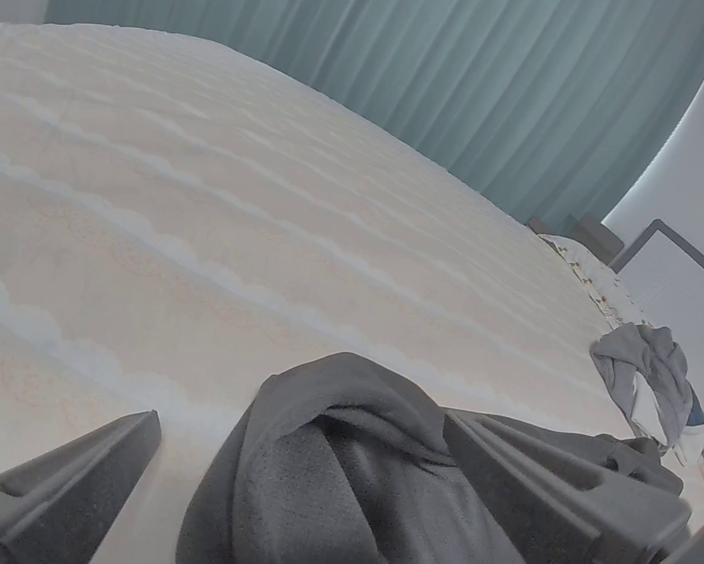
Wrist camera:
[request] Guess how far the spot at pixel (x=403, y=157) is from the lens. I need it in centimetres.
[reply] approximately 77.4 centimetres
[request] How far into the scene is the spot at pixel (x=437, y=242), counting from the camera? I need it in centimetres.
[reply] approximately 40.0 centimetres
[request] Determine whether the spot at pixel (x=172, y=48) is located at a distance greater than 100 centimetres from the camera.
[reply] no
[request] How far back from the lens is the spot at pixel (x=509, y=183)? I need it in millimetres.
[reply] approximately 1440 millimetres
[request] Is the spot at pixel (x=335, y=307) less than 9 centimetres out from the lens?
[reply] no
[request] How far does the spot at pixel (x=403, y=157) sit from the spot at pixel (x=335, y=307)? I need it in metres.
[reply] approximately 0.685 metres
